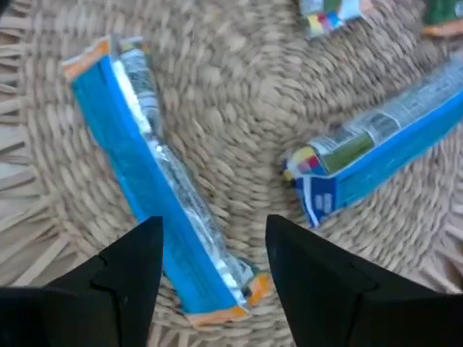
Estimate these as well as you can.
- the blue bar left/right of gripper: Left
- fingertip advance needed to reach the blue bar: 27 mm
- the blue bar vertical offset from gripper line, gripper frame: Up: 5 mm
